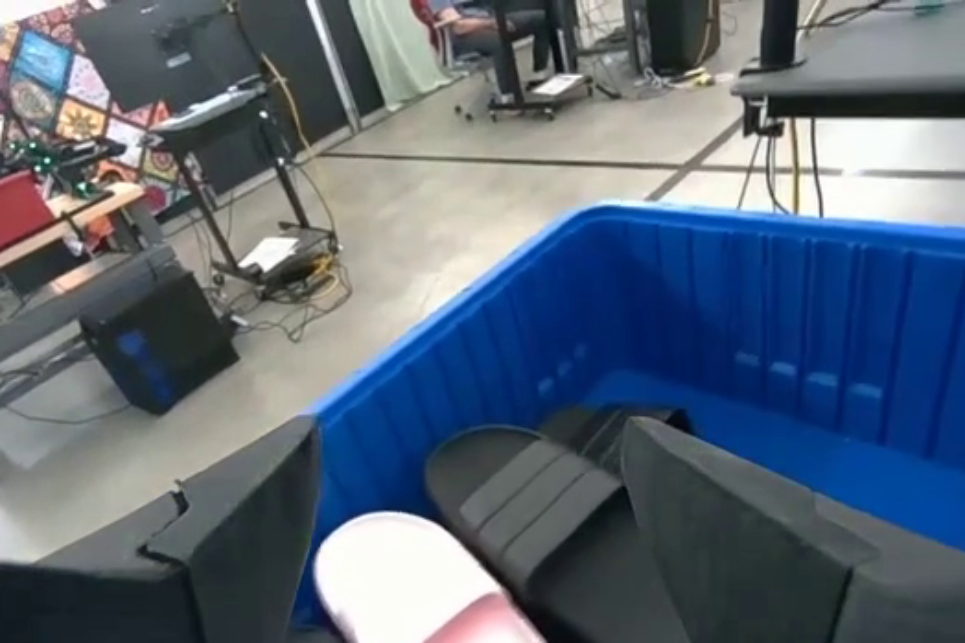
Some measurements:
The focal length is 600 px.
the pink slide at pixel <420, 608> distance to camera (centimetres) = 38.1
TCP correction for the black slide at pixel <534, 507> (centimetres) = 6.9 right, 19.7 down
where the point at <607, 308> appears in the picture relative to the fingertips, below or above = above
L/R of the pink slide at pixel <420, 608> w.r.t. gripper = left
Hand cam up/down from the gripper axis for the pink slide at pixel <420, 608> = down
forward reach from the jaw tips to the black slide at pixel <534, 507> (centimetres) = 25.3
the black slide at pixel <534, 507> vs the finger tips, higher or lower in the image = lower
